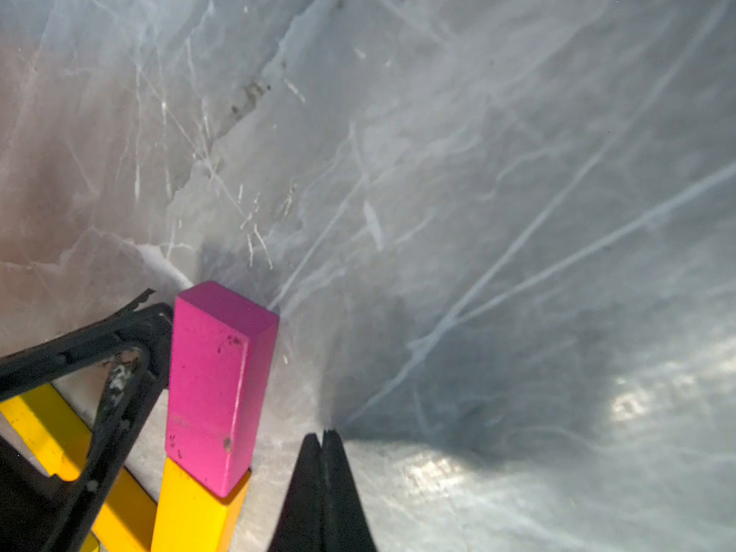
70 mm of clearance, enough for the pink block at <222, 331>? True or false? true
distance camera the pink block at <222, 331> The camera sees the pink block at <222, 331> at a depth of 95 mm.
